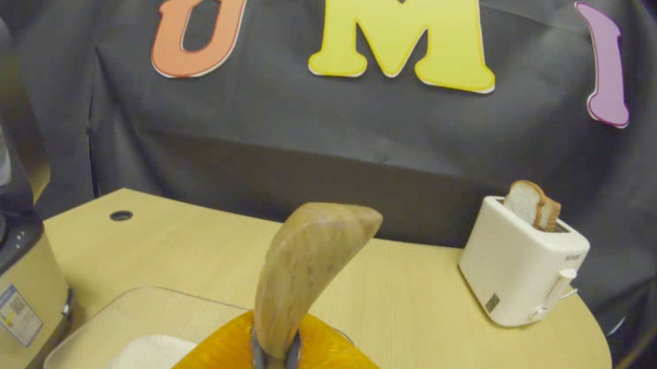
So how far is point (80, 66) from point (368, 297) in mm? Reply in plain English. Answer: roughly 1089 mm
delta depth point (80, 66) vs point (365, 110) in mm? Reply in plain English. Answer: Something like 94 mm.
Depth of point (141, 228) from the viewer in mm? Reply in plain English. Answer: Close to 504 mm.
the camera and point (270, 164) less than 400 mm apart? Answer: nope
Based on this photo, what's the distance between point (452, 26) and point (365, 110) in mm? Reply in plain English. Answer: About 262 mm apart.
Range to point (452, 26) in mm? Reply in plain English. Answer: 424 mm from the camera.
